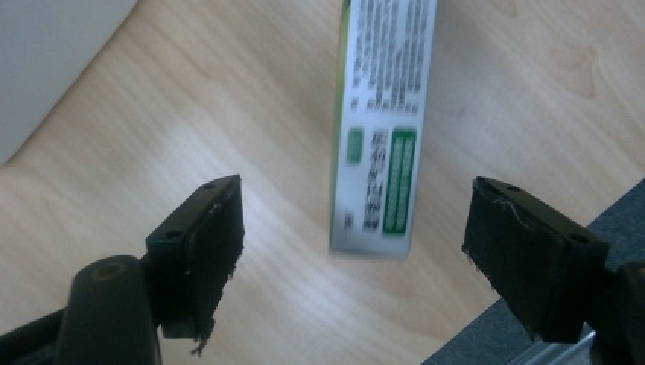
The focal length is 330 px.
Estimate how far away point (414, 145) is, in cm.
10.7
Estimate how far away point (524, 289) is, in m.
0.08
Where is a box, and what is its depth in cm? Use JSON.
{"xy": [385, 120], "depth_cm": 10.7}
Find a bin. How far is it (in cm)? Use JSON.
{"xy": [46, 61], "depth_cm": 16.2}
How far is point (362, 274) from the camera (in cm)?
21.2
